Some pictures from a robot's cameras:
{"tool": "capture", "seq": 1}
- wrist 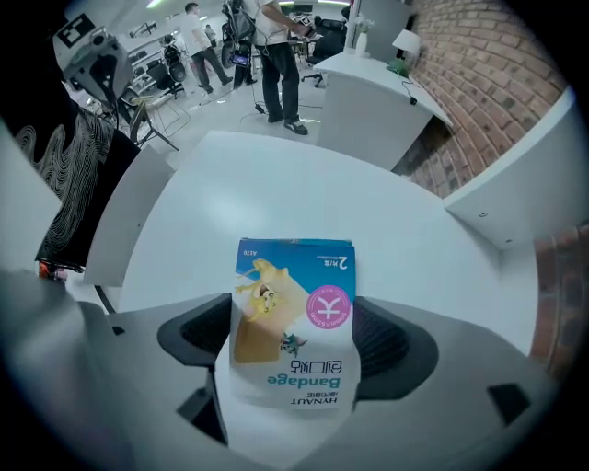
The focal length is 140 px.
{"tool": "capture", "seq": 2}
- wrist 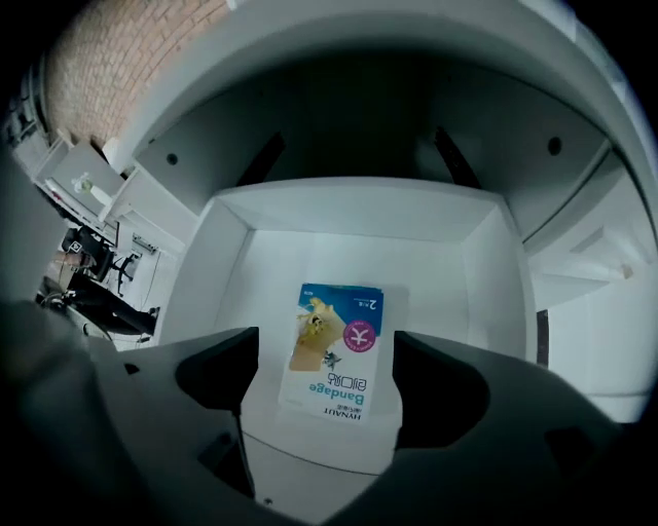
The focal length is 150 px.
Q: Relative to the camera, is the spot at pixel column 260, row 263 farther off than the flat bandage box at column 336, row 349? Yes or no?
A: Yes.
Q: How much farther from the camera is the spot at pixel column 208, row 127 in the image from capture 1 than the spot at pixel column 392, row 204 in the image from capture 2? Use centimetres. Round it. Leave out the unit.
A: 117
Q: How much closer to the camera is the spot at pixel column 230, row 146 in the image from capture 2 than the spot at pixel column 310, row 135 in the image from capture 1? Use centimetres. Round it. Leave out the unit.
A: 102
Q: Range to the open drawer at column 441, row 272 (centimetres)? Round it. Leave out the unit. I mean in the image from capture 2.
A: 16
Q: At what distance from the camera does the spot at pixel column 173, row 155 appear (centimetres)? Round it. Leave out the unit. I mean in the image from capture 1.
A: 116
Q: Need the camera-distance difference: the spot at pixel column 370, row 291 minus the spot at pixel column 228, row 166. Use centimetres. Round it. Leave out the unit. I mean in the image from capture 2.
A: -6
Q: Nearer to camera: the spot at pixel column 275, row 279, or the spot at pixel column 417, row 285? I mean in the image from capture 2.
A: spot at pixel column 417, row 285
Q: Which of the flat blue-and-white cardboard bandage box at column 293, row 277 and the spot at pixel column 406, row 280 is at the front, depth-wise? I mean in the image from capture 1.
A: flat blue-and-white cardboard bandage box at column 293, row 277
